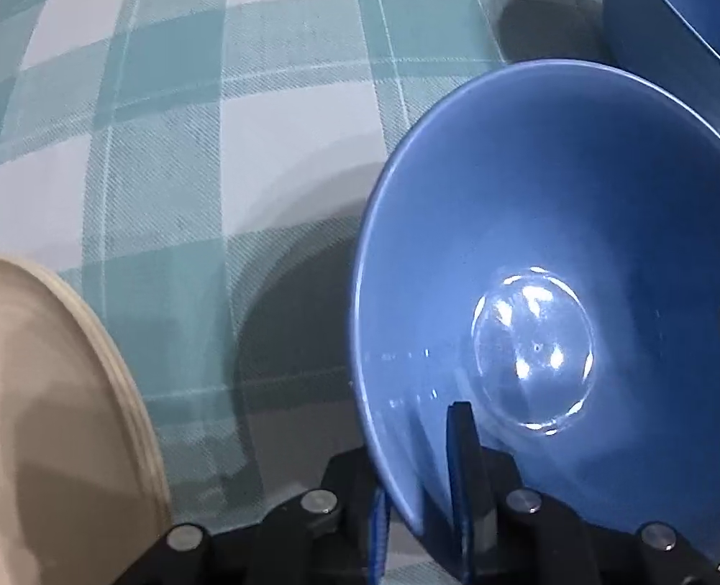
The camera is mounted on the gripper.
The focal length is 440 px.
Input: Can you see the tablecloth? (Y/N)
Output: Y
